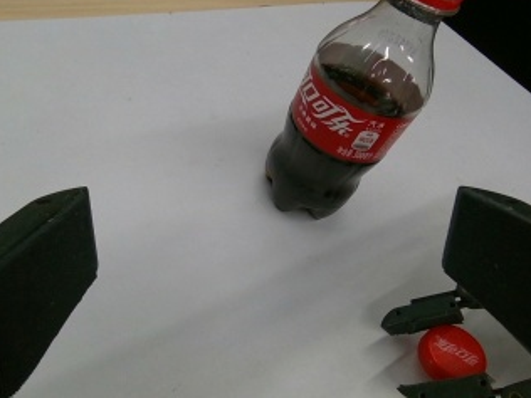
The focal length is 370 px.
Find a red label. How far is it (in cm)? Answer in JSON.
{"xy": [355, 135], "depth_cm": 18.2}
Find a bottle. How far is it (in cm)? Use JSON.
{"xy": [362, 93], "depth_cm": 17.1}
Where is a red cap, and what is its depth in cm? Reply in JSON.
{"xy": [451, 355], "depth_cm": 18.6}
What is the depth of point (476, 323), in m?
0.235
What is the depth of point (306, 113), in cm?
19.3
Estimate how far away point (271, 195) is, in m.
0.255
